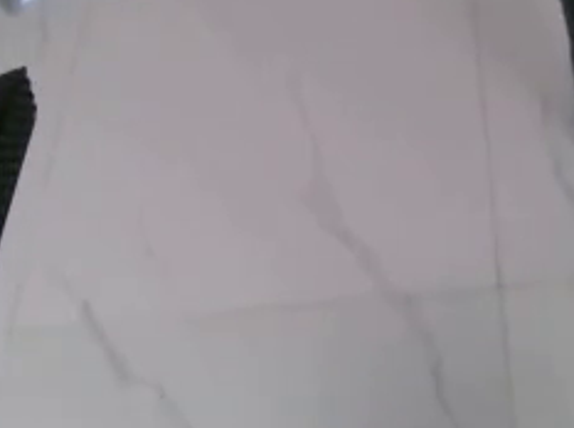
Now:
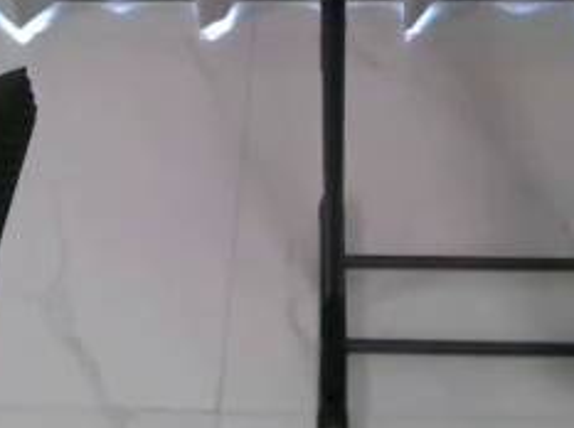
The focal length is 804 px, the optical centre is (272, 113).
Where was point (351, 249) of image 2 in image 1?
out of view
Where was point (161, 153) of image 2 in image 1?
[390, 28]
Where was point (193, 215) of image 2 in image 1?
[436, 87]
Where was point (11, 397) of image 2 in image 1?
[299, 294]
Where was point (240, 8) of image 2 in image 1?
out of view
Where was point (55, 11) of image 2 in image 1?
out of view
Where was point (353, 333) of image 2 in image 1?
out of view
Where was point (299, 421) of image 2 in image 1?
out of view
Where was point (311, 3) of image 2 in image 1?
out of view
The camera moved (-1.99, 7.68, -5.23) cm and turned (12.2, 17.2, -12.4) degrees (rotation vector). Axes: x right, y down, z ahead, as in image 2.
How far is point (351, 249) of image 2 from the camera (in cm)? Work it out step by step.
In image 1: out of view, so can't triangulate
Depth by eye ≈ 126.1 cm
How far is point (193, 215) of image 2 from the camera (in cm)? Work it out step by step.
In image 1: (436, 87)
Lens distortion: small
With the camera's turn undone = (436, 87) rotated by (-12.2, -17.2, 12.4) degrees = (177, 269)
Disparity in y = 269 − 215 = 54 px
Pixels from centre = 269 − 113 = 156 px
Depth = (focal length × move down − pixels from centre × move ahead) / disparity = (804 × 7.68 − 156 × (-5.23)) / 54 = (6174.72 − (-815.88)) / 54 = 6990.6 / 54 = 129.5 cm
